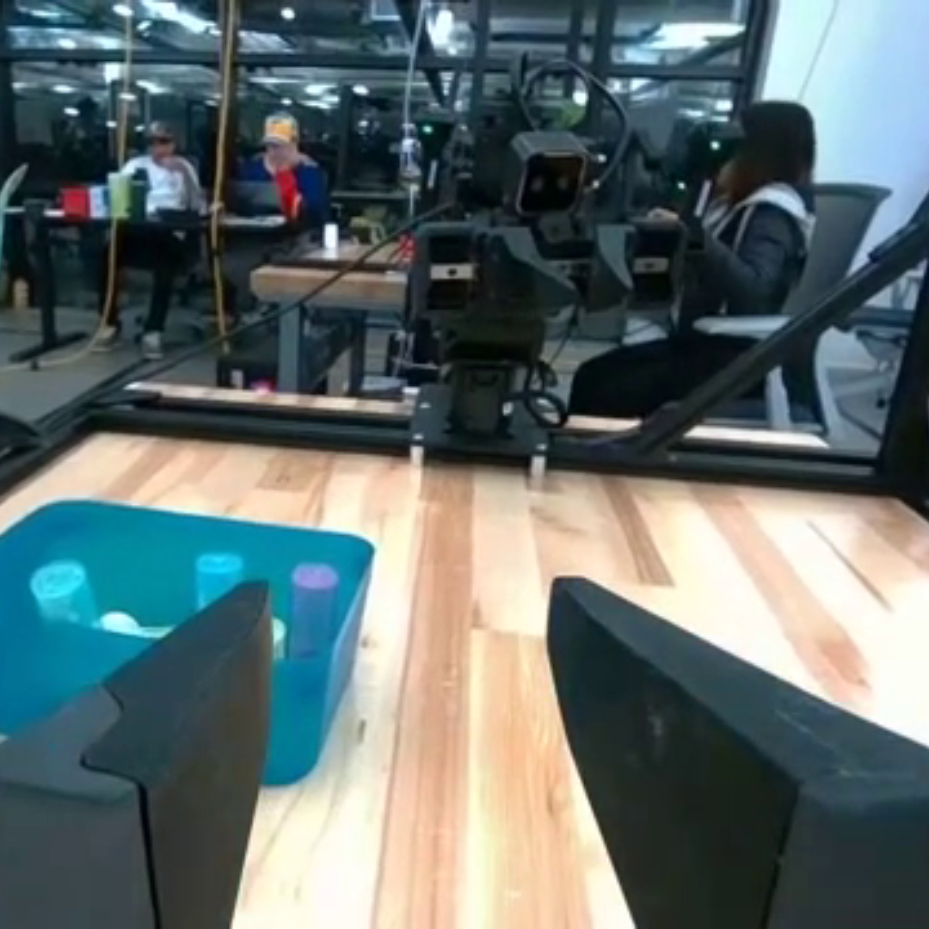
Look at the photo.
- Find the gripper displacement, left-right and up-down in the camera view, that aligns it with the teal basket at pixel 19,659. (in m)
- left by 0.149 meters, then down by 0.140 meters
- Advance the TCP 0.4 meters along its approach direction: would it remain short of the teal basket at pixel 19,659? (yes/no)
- no
